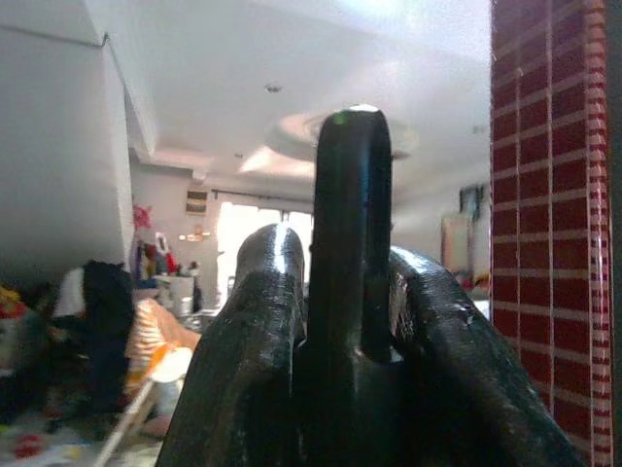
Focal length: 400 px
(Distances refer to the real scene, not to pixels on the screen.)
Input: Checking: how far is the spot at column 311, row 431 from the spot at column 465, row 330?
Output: 3.2 cm.
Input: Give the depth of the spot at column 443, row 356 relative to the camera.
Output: 5.9 cm.
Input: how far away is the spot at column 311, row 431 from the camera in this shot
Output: 6.8 cm.
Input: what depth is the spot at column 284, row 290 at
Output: 7.0 cm.
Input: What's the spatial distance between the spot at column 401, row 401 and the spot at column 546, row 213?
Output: 53.2 cm.
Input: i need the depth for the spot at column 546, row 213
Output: 50.9 cm.
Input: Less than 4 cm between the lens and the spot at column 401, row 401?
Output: Nope.
